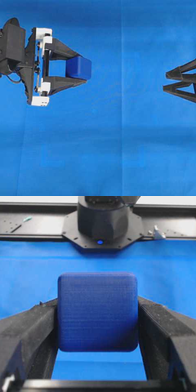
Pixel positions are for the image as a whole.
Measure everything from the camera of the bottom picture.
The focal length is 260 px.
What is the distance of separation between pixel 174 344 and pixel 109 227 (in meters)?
0.53

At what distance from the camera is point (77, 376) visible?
0.41m

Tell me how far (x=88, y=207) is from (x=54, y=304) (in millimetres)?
479

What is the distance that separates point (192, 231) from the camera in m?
0.70

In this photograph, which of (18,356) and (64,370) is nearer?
(18,356)

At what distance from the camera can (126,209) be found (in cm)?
60.4

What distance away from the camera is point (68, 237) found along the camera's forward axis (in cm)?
62.4

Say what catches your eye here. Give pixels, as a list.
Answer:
- blue block [97,316]

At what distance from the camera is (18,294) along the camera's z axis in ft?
1.73

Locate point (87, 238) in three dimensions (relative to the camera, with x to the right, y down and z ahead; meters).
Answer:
(-0.025, -0.133, 0.619)

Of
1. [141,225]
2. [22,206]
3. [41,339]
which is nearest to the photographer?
[41,339]

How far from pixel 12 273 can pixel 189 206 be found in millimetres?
536

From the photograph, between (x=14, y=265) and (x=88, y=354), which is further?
(x=14, y=265)

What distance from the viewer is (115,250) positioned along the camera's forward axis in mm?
604

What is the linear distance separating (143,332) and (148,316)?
0.02 meters

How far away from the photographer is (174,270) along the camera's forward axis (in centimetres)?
58.1

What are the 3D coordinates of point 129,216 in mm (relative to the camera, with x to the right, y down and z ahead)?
(83, -206, 692)

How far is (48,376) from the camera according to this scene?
0.13 meters
